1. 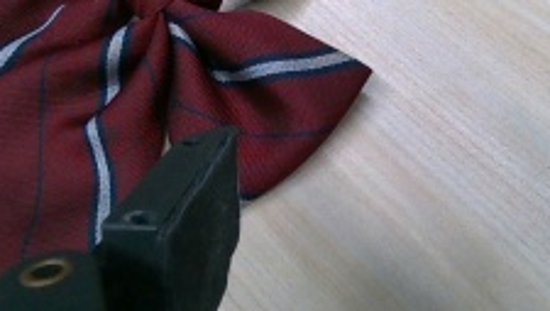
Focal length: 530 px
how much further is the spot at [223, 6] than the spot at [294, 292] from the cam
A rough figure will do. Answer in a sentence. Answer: Seen from the camera, the spot at [223, 6] lies further off than the spot at [294, 292] by about 3 cm.
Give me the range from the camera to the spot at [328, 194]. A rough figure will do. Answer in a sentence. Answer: The camera is separated from the spot at [328, 194] by 14 cm.
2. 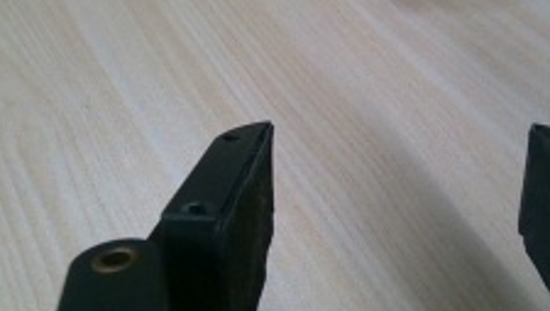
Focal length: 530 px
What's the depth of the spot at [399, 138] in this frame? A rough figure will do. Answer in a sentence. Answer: The spot at [399, 138] lies at roughly 15 cm from the camera.
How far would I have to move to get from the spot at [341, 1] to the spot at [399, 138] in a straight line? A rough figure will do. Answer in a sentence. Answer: Between the spot at [341, 1] and the spot at [399, 138], the distance is 5 cm.
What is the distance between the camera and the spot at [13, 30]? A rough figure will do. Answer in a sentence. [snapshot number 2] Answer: Looking through the camera, the spot at [13, 30] is about 22 cm away.
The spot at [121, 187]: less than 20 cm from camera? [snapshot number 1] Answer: Yes.
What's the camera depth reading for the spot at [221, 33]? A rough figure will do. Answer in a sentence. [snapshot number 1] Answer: Relative to the camera, the spot at [221, 33] sits at a depth of 15 cm.
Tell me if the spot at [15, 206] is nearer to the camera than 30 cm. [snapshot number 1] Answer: Yes.
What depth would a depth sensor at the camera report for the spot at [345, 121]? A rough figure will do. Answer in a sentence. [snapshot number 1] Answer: The distance from the camera to the spot at [345, 121] comes out to 15 cm.
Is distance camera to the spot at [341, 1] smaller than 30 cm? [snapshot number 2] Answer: Yes.
